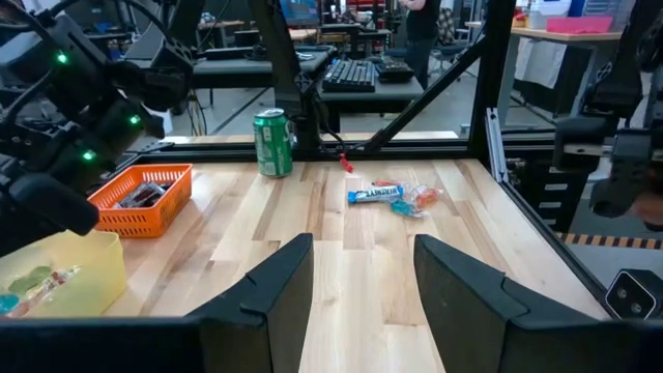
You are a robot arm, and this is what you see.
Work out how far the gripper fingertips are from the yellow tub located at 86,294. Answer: About 14 inches.
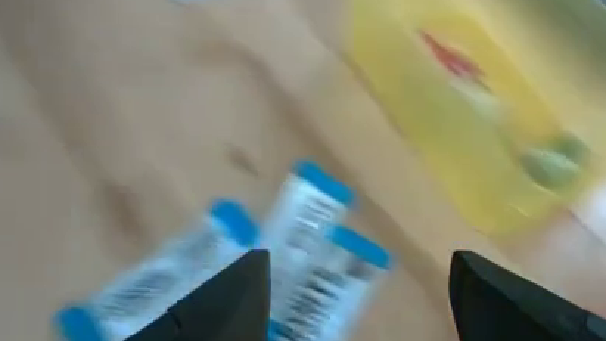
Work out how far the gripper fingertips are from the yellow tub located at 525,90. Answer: About 10 inches.
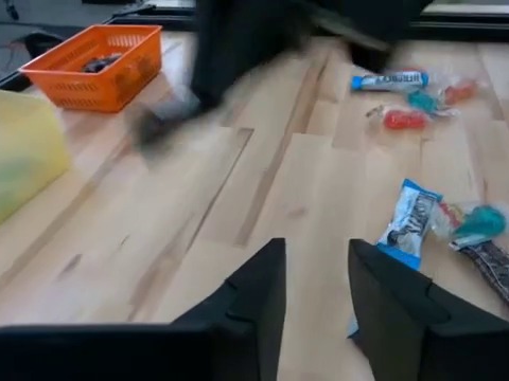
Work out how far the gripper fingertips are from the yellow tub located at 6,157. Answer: About 12 inches.
